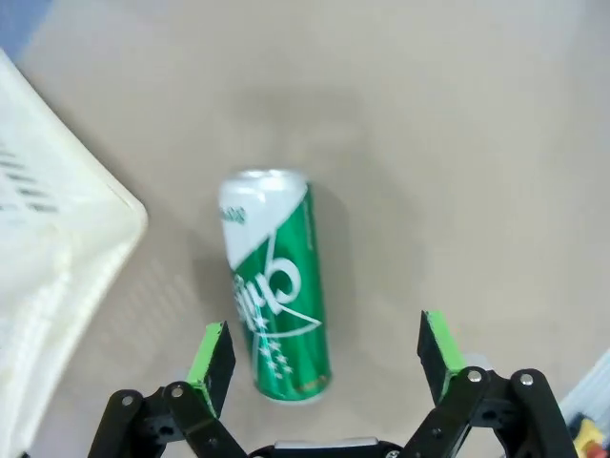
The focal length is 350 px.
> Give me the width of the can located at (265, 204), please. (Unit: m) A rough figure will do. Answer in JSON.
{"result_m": 0.05}
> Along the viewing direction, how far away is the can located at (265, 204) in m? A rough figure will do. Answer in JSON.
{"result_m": 0.17}
